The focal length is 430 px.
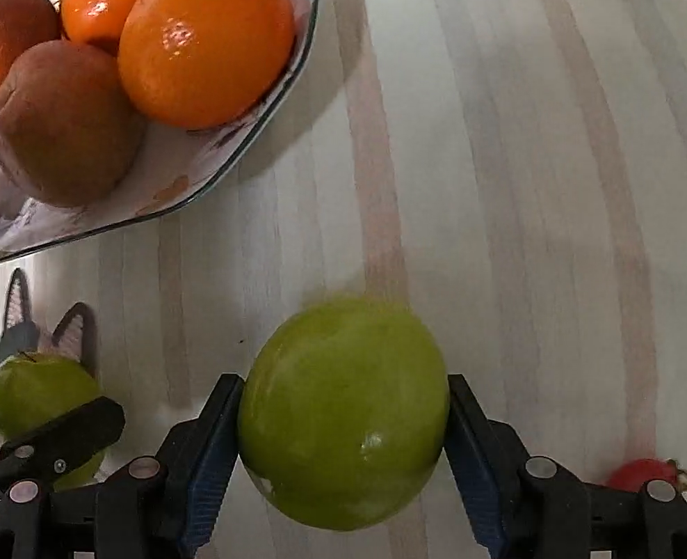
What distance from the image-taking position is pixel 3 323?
0.653ft

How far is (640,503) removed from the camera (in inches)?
2.45

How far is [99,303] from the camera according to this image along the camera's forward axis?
17.4cm

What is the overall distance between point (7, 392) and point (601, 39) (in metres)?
0.270

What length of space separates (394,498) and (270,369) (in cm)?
4.4

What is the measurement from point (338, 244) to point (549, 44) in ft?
0.361

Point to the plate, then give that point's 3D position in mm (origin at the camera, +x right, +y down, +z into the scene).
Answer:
(228,159), at (-36, -38, 128)

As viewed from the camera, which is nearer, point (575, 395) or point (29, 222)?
point (575, 395)

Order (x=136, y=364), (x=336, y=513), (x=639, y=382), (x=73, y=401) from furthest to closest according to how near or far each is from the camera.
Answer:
(x=136, y=364) → (x=73, y=401) → (x=639, y=382) → (x=336, y=513)

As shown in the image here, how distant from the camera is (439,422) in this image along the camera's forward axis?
0.327 ft

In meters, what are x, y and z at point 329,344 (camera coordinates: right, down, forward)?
(-0.003, 0.015, 0.101)

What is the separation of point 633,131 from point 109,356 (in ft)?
0.755

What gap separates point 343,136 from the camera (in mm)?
148

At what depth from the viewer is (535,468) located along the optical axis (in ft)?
0.245

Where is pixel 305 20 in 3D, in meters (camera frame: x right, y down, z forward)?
(-0.012, -0.085, 0.123)

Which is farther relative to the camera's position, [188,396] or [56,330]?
[56,330]

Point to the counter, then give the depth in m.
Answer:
(552, 148), 0.128 m

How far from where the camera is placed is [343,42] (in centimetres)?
15.2

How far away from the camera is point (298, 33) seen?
0.405 feet
